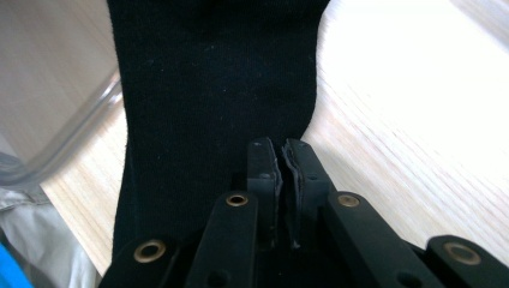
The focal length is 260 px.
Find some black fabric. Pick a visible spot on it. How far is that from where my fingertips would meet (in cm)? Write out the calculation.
Where the fingertips would meet: at (274, 158), depth ≈ 11.2 cm
Black fabric: at (216, 57), depth ≈ 10.4 cm
Forward = object depth − fingertip depth = 10.4 − 11.2 = -0.8 cm
Right of the fingertips ≈ -2.4 cm
Down from the fingertips ≈ -4.1 cm
Total distance = √(forward² + right² + down²) = √((-0.8)² + (-2.4)² + (-4.1)²) = 4.8 cm
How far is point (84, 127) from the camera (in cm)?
13.3
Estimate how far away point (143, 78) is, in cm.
10.7
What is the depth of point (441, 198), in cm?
10.2
